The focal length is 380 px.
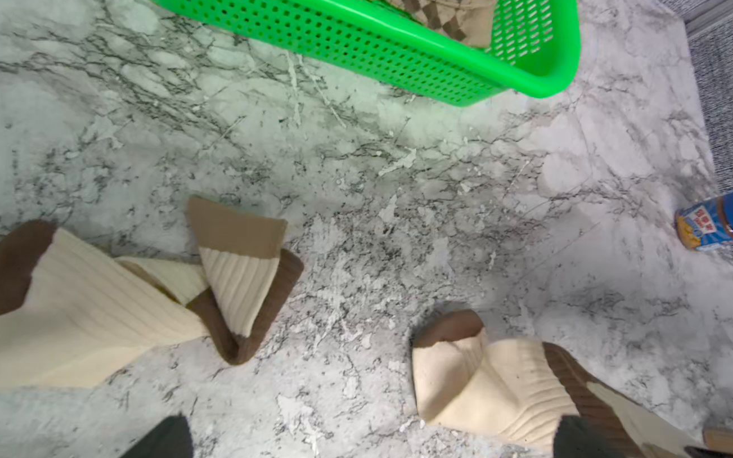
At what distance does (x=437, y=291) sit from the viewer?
0.32 metres

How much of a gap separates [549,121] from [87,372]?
0.47m

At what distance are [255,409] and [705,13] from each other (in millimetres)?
966

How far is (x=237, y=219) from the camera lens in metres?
0.23

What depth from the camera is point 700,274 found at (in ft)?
1.71

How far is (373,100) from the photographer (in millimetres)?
325

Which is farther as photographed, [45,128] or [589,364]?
[589,364]

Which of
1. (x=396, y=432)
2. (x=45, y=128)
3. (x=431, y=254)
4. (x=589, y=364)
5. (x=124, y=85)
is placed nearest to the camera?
(x=45, y=128)

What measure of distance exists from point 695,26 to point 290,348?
0.92 m

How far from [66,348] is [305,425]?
0.14 meters

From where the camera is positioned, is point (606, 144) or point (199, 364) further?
point (606, 144)

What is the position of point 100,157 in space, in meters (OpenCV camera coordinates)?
(-0.159, -0.040, 0.224)

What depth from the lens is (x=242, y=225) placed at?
0.23 meters

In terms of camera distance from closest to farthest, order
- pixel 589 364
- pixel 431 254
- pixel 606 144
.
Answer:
1. pixel 431 254
2. pixel 589 364
3. pixel 606 144

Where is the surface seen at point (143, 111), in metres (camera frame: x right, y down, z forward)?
(-0.143, -0.071, 0.239)

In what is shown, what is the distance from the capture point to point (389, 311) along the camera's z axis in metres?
0.29

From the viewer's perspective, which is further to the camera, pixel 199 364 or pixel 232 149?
pixel 232 149

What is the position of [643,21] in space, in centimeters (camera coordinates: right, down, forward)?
(44.1, -31.0, 59.6)

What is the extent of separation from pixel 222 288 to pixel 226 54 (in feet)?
0.53

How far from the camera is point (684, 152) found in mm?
574

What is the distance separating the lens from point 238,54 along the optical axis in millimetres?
276

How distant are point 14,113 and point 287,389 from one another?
219 millimetres

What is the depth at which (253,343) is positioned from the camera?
21.3 cm
